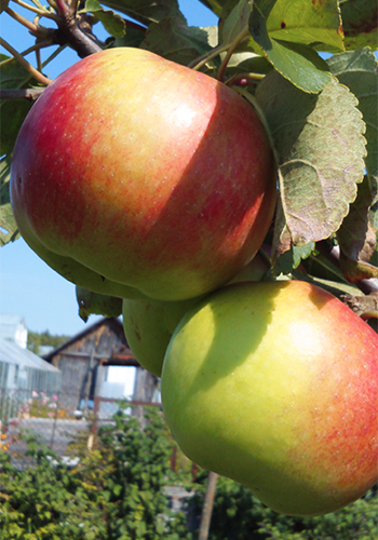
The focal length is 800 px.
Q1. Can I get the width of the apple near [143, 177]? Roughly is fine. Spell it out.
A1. Nine centimetres

